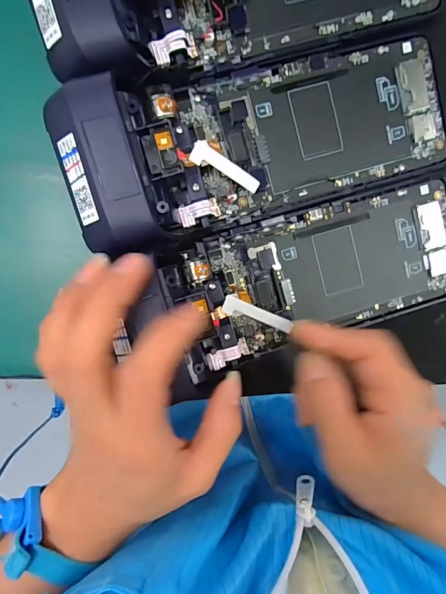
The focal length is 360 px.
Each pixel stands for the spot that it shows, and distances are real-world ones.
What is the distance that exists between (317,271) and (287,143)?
7.8 centimetres

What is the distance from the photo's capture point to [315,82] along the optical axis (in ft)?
0.709

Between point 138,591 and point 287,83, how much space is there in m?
0.270

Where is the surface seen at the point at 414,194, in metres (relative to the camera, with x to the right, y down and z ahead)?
(0.121, -0.064, 0.228)

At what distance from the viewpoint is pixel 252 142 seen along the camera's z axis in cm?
20.7

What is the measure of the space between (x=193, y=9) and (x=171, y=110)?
0.064 metres

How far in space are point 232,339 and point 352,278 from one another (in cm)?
8.7

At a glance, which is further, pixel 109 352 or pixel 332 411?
pixel 332 411

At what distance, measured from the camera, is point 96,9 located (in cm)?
16.3

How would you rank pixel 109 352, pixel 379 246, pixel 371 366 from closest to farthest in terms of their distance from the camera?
pixel 109 352 → pixel 371 366 → pixel 379 246

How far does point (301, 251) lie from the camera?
22.2cm

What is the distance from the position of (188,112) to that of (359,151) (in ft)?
0.341

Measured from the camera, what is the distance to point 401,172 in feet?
0.741

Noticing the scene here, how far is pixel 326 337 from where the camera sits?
0.186 meters

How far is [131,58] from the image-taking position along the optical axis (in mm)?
174

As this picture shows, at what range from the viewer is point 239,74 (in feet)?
0.692

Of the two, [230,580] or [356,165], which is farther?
[356,165]

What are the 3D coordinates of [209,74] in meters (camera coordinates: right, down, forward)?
(-0.007, -0.126, 0.210)

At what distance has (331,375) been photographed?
184 millimetres

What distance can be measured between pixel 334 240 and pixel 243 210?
6.0 centimetres

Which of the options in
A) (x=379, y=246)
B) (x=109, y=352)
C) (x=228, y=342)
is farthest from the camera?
(x=379, y=246)

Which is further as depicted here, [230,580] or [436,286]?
[436,286]

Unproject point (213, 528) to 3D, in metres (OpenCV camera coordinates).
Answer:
(-0.005, 0.120, 0.178)
